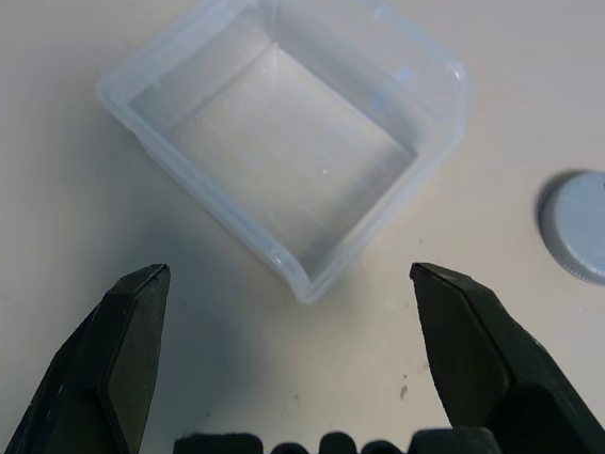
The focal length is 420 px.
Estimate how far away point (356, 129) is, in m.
0.190
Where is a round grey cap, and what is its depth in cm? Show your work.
Location: (573, 214)
Edges: (572, 177), (572, 274)
Apparent span = 274 − 177 = 97 px
True span ≈ 4.2 cm
Depth = focal length × true span / apparent span = 420 × 4.2 / 97 = 18.2 cm
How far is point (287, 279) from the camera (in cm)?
16.9
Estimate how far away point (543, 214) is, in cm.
17.7
